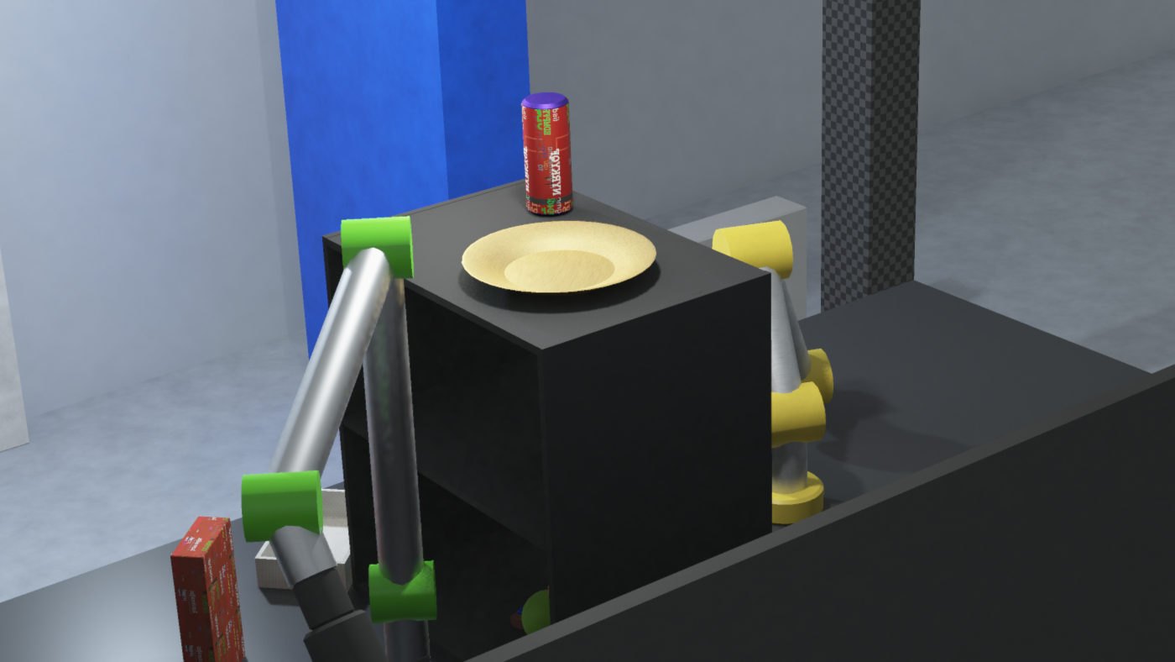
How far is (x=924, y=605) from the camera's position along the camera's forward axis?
202.0 cm

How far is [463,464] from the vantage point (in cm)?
248.0

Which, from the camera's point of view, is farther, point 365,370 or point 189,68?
point 189,68

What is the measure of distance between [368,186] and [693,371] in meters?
2.16

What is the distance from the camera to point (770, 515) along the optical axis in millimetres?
2486

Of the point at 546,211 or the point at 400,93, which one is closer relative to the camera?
the point at 546,211

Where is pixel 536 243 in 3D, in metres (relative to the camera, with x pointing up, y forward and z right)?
(0.096, 2.451, -0.056)

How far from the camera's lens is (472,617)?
261.1 cm

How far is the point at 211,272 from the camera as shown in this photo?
4967mm

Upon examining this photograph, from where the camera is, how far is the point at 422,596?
7.696 ft

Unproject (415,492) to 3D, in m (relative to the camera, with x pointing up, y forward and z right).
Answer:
(-0.168, 2.327, -0.179)

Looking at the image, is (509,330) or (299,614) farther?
(299,614)

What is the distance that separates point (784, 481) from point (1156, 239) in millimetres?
2955

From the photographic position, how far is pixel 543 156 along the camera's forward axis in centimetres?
252.0

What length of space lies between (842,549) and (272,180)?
3250mm

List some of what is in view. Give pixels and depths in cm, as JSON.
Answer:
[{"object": "can", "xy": [547, 154], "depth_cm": 251.9}, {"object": "plate", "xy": [559, 257], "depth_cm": 242.5}]

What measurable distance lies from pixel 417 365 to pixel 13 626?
569 millimetres

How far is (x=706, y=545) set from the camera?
2.44 meters
